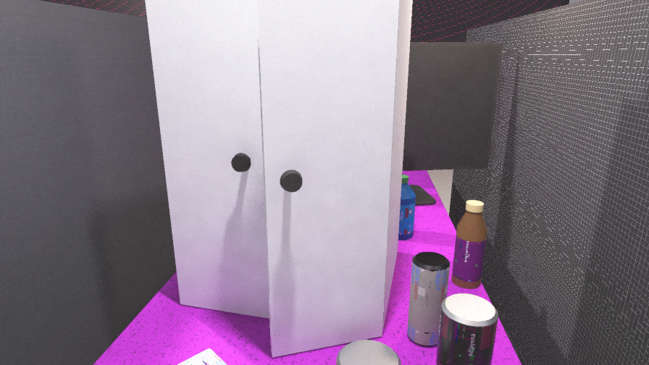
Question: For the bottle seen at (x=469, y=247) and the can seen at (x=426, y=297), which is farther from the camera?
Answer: The bottle.

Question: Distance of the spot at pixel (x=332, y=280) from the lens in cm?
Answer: 58.2 centimeters.

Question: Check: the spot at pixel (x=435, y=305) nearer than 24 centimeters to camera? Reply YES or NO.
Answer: NO.

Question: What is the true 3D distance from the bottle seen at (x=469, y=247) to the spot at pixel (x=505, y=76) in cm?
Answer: 76.2 centimeters.

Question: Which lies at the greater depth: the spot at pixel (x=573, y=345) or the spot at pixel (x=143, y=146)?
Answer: The spot at pixel (x=143, y=146).

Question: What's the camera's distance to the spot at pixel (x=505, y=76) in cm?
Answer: 128.4 centimeters.

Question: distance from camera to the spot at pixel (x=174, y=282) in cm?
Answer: 78.8 centimeters.

